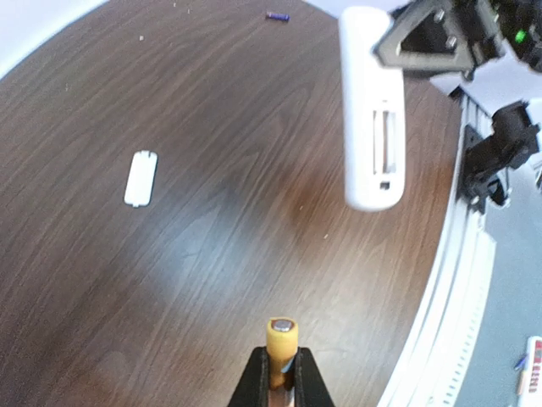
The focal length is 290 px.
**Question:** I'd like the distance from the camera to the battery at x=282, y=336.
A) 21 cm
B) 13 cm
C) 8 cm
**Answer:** C

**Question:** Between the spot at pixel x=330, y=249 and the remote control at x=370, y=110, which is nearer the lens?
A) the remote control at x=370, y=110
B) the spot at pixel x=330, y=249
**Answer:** A

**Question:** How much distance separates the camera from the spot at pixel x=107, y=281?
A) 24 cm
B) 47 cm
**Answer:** A

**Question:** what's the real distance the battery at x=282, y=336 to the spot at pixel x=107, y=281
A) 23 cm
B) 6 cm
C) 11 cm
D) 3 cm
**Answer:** A

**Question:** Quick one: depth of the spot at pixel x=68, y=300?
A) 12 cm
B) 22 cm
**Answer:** B

